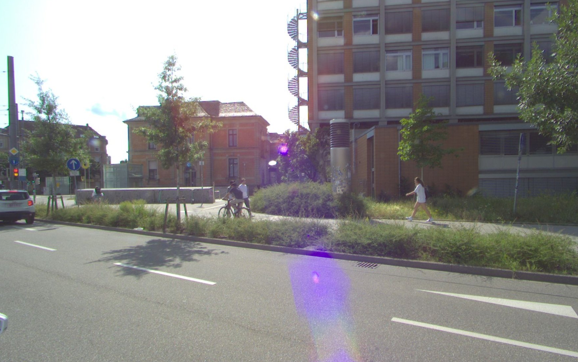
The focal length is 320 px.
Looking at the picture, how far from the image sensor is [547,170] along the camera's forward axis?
19.6m

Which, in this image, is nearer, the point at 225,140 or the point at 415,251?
the point at 415,251

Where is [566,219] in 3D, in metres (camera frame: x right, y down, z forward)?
(9.36, 1.25, 10.72)

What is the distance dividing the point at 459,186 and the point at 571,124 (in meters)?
15.5

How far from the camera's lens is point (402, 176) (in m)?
21.0

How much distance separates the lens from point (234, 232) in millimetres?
9719

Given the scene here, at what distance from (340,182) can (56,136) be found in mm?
16075

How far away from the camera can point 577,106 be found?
210 inches

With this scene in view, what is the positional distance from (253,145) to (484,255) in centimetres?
4191

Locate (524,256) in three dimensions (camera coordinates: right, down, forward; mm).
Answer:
(4418, 1367, 5956)

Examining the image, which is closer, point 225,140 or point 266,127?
point 225,140

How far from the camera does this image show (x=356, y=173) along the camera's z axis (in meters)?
28.0

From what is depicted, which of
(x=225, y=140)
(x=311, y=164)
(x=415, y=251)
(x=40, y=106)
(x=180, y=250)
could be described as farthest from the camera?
(x=225, y=140)

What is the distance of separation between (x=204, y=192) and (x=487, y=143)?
21492 millimetres

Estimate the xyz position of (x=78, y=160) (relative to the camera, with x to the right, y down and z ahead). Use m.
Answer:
(-10.48, -0.96, 16.41)

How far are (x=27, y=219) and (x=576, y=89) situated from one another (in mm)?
22865

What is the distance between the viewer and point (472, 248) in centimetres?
622

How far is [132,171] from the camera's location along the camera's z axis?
40190 mm

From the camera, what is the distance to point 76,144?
19.0 metres

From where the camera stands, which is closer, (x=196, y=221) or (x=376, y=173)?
(x=196, y=221)

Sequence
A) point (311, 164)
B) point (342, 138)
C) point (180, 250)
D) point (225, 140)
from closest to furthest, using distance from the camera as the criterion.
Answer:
1. point (180, 250)
2. point (342, 138)
3. point (311, 164)
4. point (225, 140)

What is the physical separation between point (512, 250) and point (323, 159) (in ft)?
110

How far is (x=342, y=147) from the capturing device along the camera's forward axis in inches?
582
